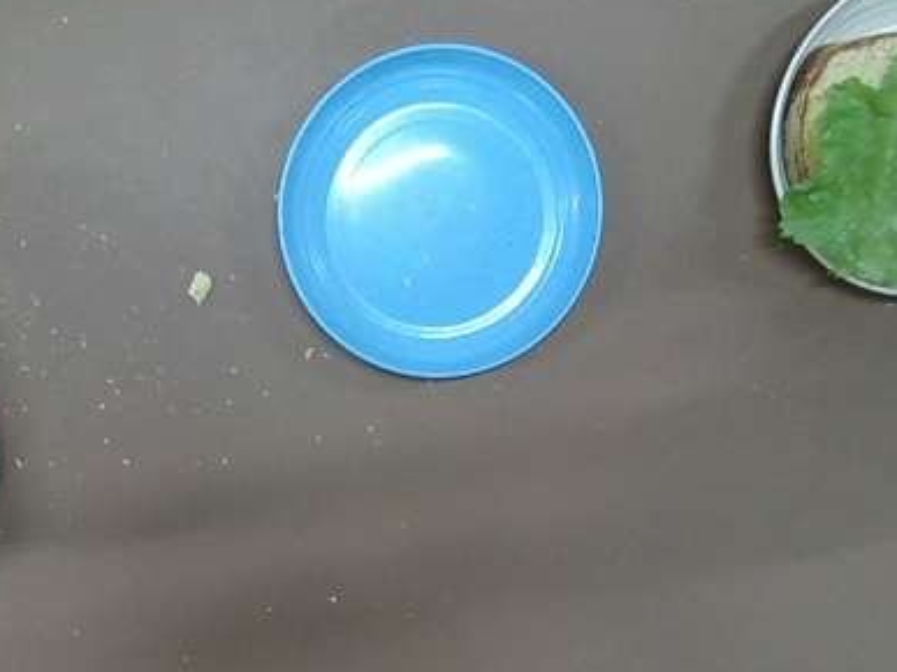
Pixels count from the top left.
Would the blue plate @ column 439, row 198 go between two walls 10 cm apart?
no
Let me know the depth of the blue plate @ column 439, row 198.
55.8 cm
